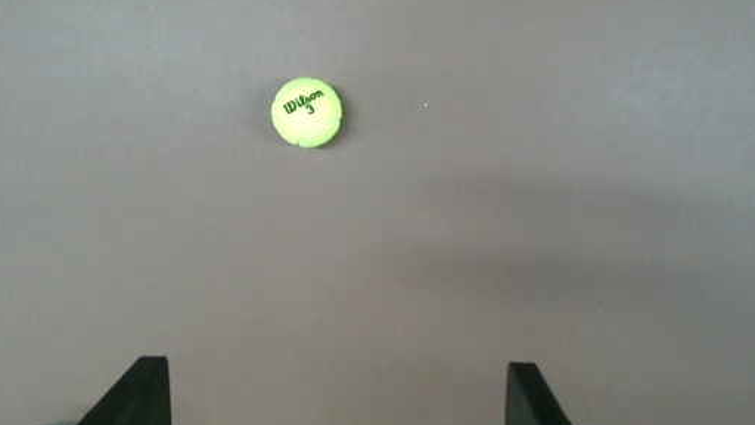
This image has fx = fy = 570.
Question: Measured only along the gripper's pointing direction, how far away from the fingertips is the ball? Report lengths in centimeters. Format: JSON
Answer: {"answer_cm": 39.0}

Question: Gripper needs to go left or right to reach the ball? Format: JSON
Answer: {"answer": "left"}

Question: For the tool to point directly at the ball, does it move up or down in the camera picture? Format: JSON
Answer: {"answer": "up"}

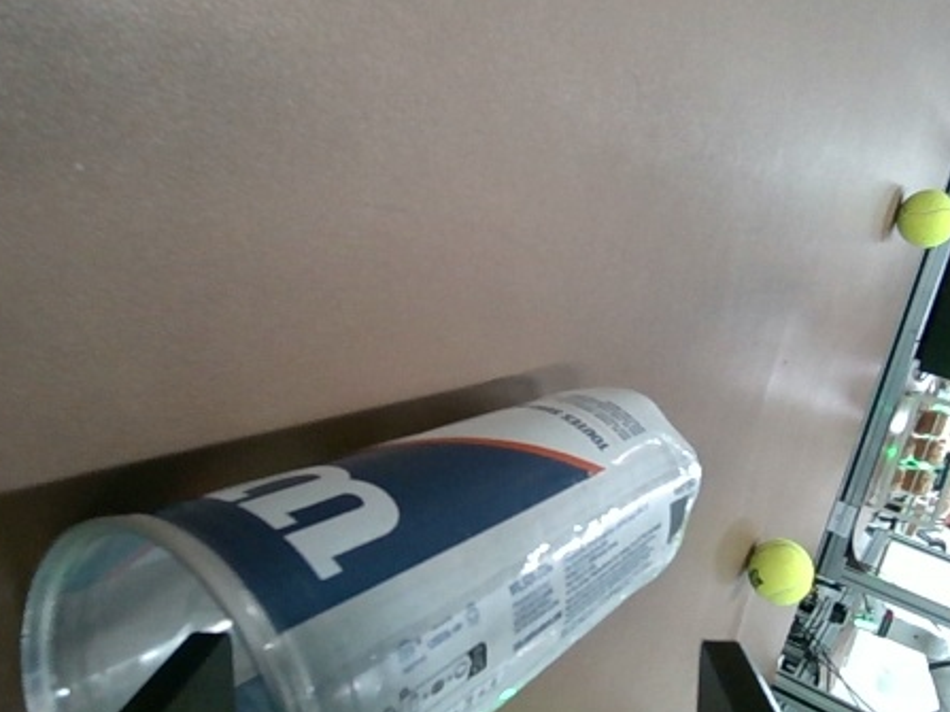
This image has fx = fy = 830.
Question: Gripper needs to go left or right to reach the can at pixel (x=404, y=602)? Format: JSON
Answer: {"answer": "left"}

Question: For the tool to point directly at the can at pixel (x=404, y=602), does it move up or down in the camera picture? Format: JSON
Answer: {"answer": "up"}

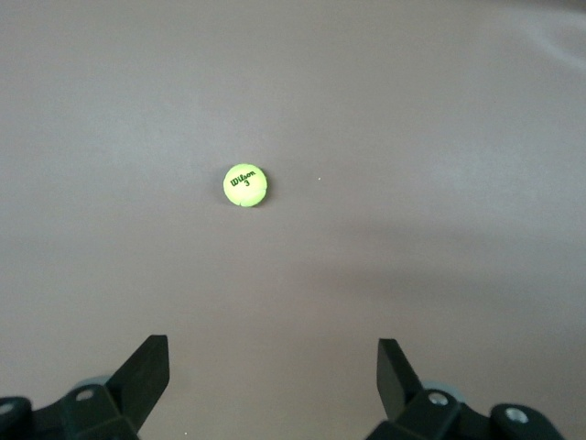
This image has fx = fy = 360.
Question: Gripper needs to go left or right to reach the ball? Format: JSON
Answer: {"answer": "left"}

Question: For the tool to point directly at the ball, does it move up or down in the camera picture? Format: JSON
Answer: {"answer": "up"}

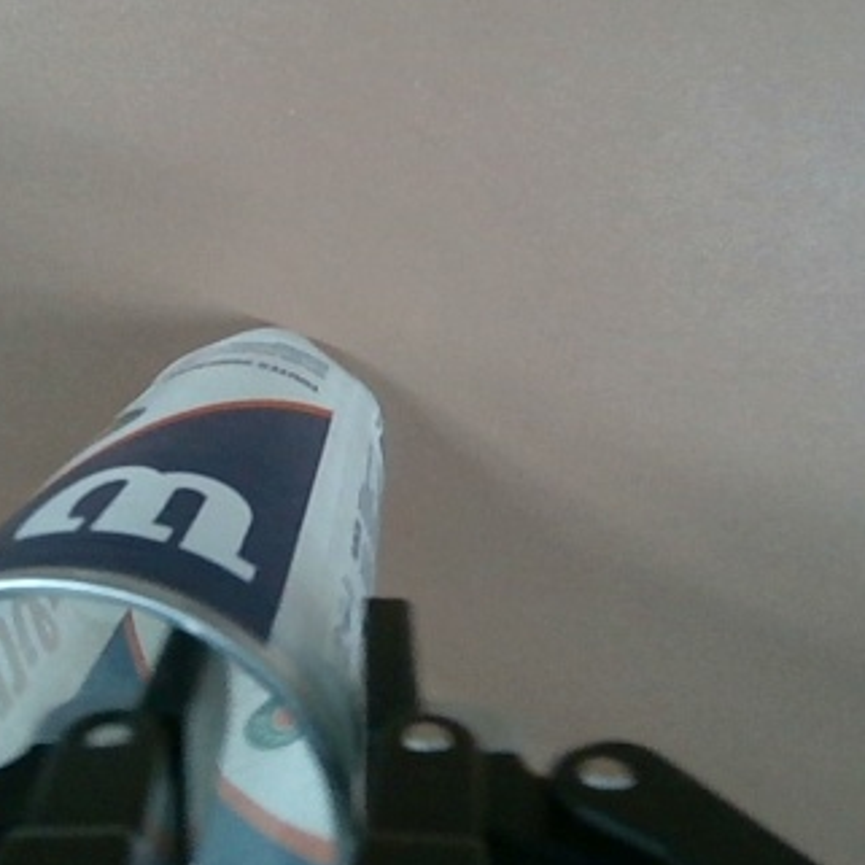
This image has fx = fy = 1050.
Question: Gripper needs to go left or right to reach the tennis can at pixel (x=192, y=537)? Format: JSON
Answer: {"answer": "left"}

Question: For the tool to point directly at the tennis can at pixel (x=192, y=537), does it move up or down in the camera picture? Format: JSON
Answer: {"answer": "up"}

